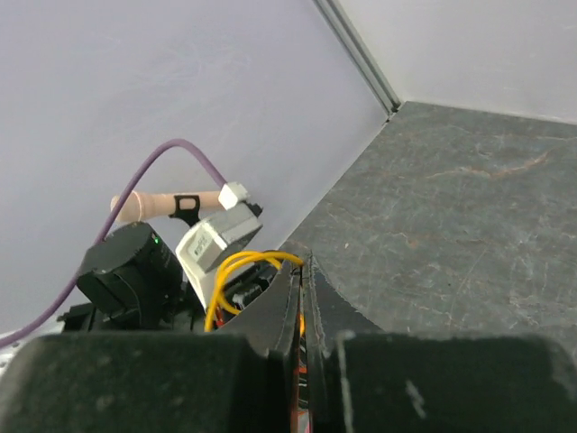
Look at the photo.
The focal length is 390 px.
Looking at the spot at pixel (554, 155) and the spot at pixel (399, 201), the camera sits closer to the spot at pixel (554, 155).
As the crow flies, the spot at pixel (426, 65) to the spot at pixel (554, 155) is 27.5 cm.
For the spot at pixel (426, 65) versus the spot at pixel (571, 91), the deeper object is the spot at pixel (426, 65).
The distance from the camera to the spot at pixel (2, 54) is 56.8 cm.
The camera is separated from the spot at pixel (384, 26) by 68.5 cm.
